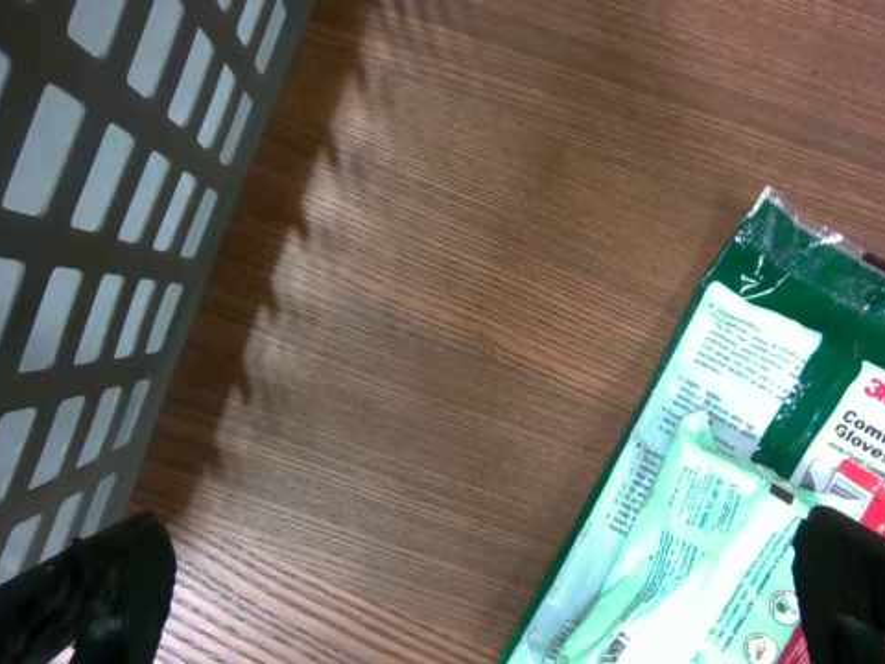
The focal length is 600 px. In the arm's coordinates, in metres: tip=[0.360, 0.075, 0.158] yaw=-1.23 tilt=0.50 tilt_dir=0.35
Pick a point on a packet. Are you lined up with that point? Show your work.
Packet: at (841, 367)
Going straight down, the gripper lands at: (483, 425)
Gap right in the picture ≈ 0.152 m
Gap up in the picture ≈ 0.027 m
Picture right, in the arm's axes = (cos(yaw), sin(yaw)) = (cos(-1.23), sin(-1.23)) = (0.334, -0.942)
Picture up, in the arm's axes = (-sin(yaw), cos(yaw)) = (0.942, 0.334)
Move = gap right · picture right + gap up · picture up = 0.152 · (0.334, -0.942) + 0.027 · (0.942, 0.334) = (0.076, -0.134) m
Goal = tip + move = (0.360, 0.075) + (0.076, -0.134) = (0.436, -0.059) m
Distance to move = √(0.076² + (-0.134)²) = 0.154 m
Lined up (within 0.02 m)? 0.154 ≥ 0.02, so no
